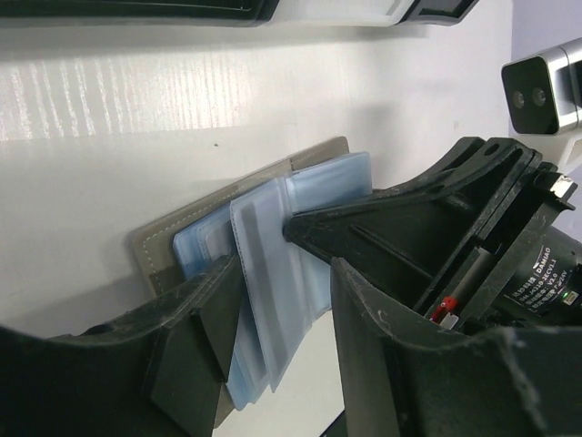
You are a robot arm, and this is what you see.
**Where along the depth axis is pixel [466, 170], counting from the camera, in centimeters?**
18 cm

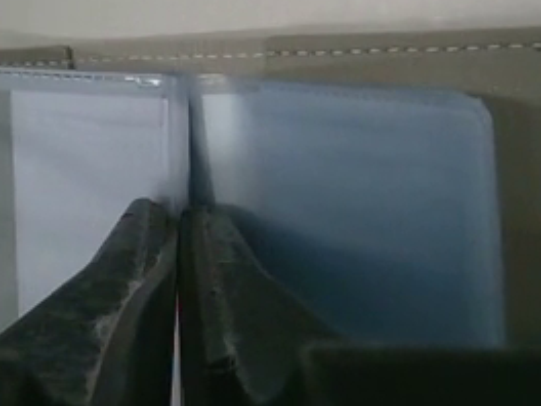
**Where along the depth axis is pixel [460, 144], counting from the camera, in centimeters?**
13 cm

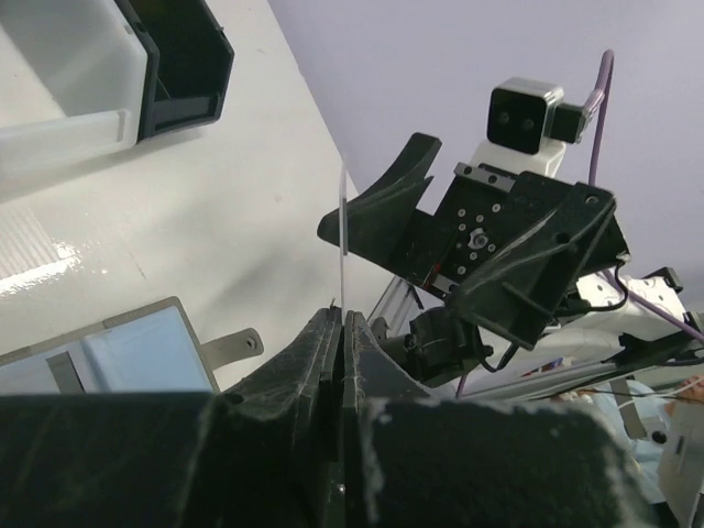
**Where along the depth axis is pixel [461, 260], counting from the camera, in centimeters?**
29 cm

